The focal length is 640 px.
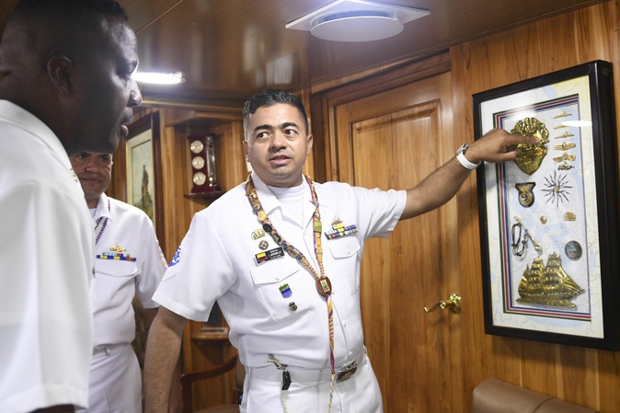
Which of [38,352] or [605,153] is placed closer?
[38,352]

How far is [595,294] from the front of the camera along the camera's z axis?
193 cm

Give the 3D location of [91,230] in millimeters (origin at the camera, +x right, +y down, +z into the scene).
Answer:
(-347, 38, 1027)

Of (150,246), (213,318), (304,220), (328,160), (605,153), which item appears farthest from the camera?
(213,318)

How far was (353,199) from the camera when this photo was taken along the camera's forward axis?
244 centimetres

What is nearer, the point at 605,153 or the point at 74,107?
the point at 74,107

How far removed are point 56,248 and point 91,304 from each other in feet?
0.39

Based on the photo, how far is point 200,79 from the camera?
301 centimetres

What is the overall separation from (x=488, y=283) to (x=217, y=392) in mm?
2282

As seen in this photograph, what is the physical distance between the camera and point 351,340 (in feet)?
7.17

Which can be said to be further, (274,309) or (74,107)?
(274,309)

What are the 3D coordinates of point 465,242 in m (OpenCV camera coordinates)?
(0.60, 0.14, 2.45)

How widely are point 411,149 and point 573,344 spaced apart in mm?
1127

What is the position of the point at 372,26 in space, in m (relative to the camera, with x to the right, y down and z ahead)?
(0.20, -0.58, 2.06)

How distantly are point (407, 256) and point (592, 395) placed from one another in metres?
1.02

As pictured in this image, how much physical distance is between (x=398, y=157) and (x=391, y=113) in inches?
8.2

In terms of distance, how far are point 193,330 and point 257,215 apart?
1.84 metres

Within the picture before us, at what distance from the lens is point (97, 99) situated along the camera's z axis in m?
1.14

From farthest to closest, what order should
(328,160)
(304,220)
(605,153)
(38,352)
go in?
(328,160) → (304,220) → (605,153) → (38,352)

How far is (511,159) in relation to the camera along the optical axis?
85.9 inches

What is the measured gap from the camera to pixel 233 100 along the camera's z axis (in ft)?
11.8

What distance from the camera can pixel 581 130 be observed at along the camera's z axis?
1.96 metres

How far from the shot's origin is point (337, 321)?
7.13 feet
